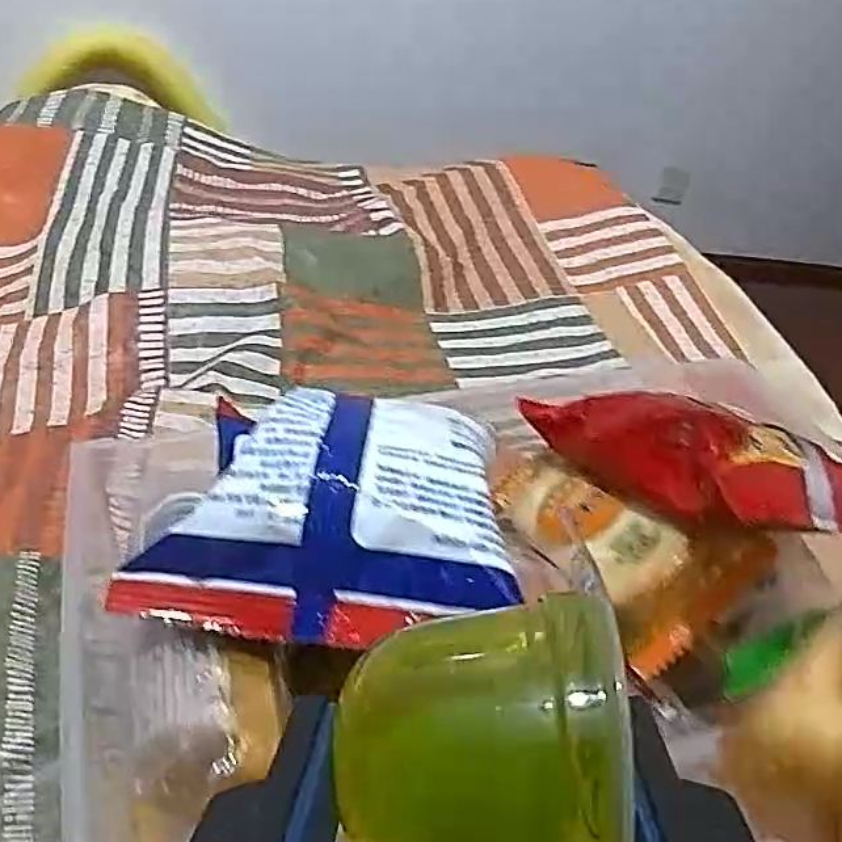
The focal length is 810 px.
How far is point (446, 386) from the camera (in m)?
0.530
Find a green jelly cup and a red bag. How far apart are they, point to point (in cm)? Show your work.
Green jelly cup: at (485, 765), depth ≈ 9.8 cm
Red bag: at (682, 457), depth ≈ 22.3 cm
Gap across the image ≈ 7.5 cm
Depth gap = 22.3 - 9.8 = 12.5 cm
Total distance = sqrt(gap across the image^2 + depth gap^2) = sqrt(7.5^2 + 12.5^2) = 14.6 cm
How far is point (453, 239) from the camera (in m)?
0.655
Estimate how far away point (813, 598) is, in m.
0.253
